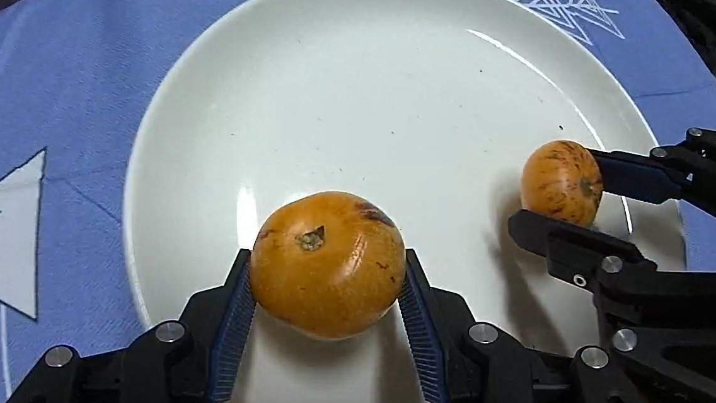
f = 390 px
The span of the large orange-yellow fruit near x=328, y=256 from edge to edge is 0.042 m.
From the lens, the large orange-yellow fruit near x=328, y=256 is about 0.096 m away.
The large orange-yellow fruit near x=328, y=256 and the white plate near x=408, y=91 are 0.120 m apart.
